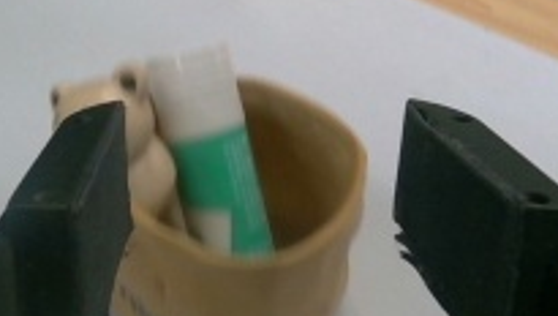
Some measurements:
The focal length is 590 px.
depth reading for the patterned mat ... can't see any patterned mat
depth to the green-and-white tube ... 169mm
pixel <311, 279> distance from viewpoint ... 158mm
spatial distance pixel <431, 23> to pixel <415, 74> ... 55mm
